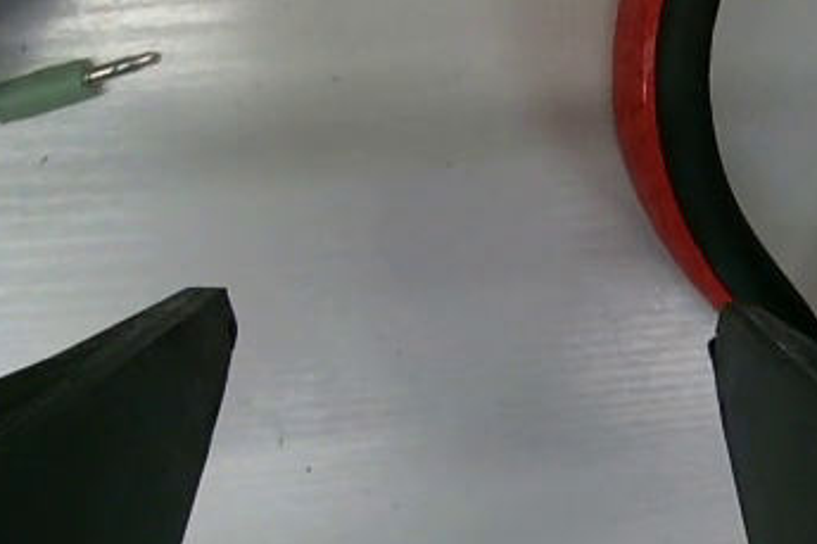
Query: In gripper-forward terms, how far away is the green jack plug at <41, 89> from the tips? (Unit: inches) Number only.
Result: 2.3
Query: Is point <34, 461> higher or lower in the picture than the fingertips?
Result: lower
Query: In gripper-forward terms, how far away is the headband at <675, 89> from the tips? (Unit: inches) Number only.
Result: 2.2
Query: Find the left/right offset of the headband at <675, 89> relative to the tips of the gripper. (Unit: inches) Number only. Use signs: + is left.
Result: -1.6
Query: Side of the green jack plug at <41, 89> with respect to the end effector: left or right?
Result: left
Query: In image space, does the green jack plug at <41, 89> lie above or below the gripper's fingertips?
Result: above
